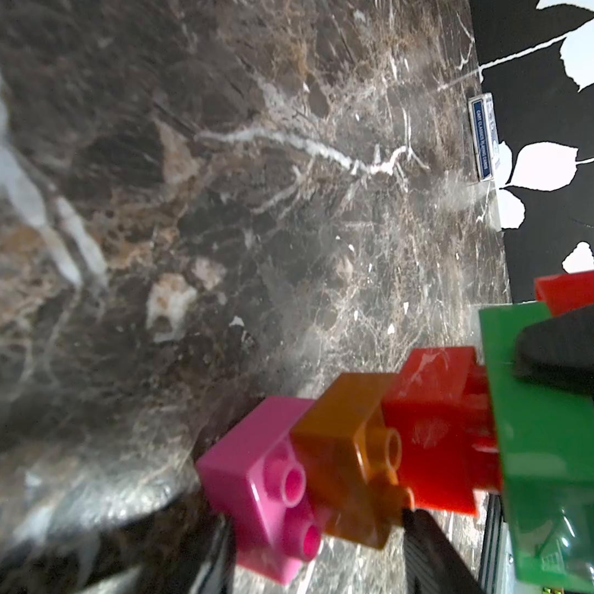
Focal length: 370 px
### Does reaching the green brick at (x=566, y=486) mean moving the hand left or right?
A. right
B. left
A

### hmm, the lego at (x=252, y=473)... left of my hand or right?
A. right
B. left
B

